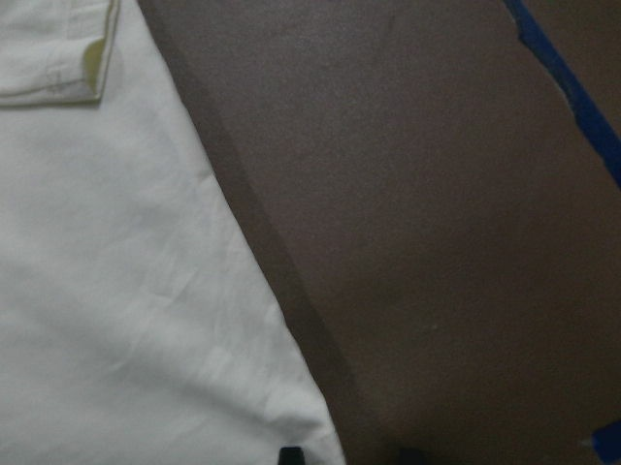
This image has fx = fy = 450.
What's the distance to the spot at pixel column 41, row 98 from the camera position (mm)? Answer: 196mm
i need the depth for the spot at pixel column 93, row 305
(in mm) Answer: 171mm
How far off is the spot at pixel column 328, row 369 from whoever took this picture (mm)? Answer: 158mm
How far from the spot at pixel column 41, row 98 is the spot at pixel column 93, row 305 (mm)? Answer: 97mm
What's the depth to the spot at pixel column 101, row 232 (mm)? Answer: 178mm
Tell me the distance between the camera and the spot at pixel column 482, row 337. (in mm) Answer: 155mm
